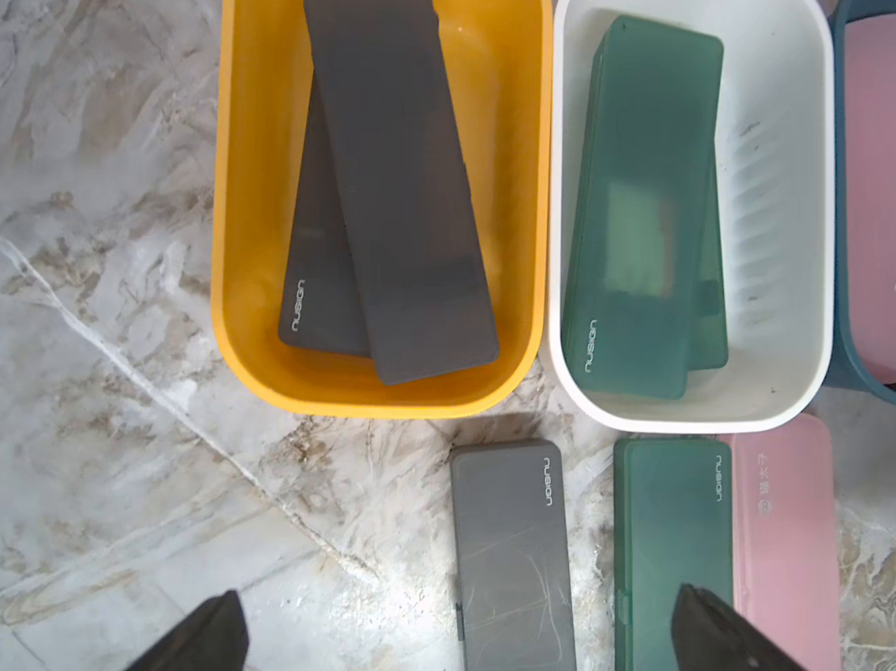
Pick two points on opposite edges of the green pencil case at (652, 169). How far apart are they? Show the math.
True size ≈ 19.4 cm
Endpoints: (641, 395), (660, 24)
Size in pixels = √((660 - 641)² + (395 - 24)²) = 371 px
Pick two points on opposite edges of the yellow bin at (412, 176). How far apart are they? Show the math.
True size ≈ 16.3 cm
Endpoints: (216, 171), (547, 181)
Size in pixels = √((547 - 216)² + (181 - 171)²) = 331 px
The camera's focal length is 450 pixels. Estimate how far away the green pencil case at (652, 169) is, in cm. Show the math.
Depth = focal length × true size / size in pixels = 450 × 19.4 / 371 = 23.5 cm
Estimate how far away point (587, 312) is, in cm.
24.7
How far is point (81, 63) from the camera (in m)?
0.271
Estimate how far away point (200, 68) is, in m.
0.279
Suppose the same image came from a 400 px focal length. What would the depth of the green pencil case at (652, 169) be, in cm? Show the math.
Depth = focal length × true size / size in pixels = 400 × 19.4 / 371 = 20.9 cm
